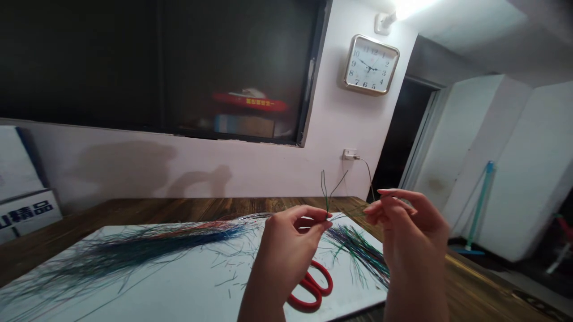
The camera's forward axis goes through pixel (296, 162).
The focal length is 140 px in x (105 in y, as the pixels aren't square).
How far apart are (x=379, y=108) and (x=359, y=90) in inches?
7.04

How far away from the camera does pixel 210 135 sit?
654 mm

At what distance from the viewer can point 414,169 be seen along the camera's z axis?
150.8 centimetres

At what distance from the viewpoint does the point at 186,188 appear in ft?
2.16

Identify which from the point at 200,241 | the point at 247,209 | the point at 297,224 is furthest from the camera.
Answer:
the point at 247,209

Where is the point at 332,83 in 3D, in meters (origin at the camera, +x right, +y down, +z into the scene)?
(0.175, -0.515, 0.692)

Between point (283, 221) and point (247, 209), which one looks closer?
point (283, 221)

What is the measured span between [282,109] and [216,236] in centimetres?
73.6

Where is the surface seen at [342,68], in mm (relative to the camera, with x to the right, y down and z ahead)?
(211, -584, 661)

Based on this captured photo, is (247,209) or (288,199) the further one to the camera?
(288,199)

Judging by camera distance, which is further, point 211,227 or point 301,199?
point 301,199

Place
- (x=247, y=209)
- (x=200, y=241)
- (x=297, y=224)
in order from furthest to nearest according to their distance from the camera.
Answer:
1. (x=247, y=209)
2. (x=200, y=241)
3. (x=297, y=224)

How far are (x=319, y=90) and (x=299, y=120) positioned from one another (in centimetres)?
20.7

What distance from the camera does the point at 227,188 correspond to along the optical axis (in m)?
0.70

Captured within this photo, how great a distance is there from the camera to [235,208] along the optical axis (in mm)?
610

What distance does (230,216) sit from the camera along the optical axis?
529 millimetres

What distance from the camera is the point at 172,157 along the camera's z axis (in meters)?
0.61

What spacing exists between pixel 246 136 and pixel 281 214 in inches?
25.59

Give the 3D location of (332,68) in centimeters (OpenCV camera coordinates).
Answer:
(16.8, -59.4, 67.1)

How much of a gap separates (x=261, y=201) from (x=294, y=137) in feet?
1.56

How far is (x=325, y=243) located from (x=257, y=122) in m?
0.71

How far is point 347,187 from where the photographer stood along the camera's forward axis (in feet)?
2.94

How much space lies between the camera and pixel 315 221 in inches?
7.56
